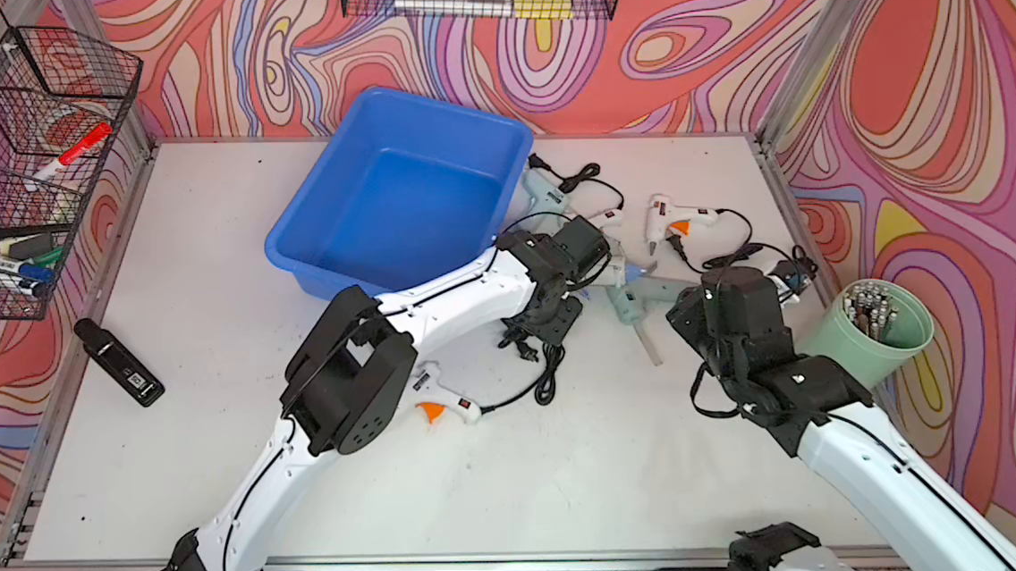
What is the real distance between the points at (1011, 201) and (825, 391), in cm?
41.5
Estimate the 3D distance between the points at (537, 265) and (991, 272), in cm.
55.4
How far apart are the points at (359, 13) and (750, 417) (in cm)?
80.7
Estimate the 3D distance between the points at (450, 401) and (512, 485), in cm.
13.2
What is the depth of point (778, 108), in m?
1.215
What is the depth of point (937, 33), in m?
0.857
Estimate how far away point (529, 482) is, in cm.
84.4
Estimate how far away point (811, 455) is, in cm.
54.2
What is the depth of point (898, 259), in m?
0.939
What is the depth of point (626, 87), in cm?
118.4
